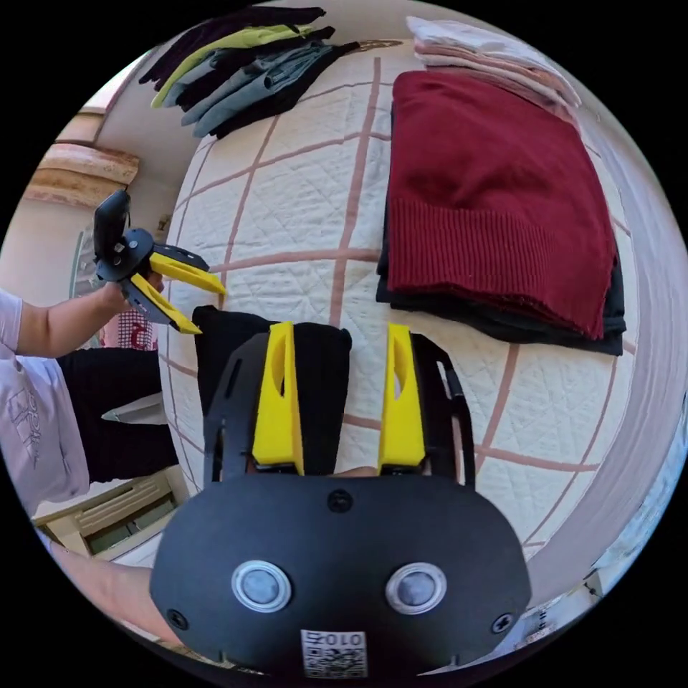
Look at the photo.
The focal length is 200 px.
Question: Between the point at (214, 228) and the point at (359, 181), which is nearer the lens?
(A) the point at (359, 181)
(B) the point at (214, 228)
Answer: (A)

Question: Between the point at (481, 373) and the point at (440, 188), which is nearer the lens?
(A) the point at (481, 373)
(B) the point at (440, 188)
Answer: (B)

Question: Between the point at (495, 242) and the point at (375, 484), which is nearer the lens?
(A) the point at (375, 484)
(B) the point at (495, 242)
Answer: (A)

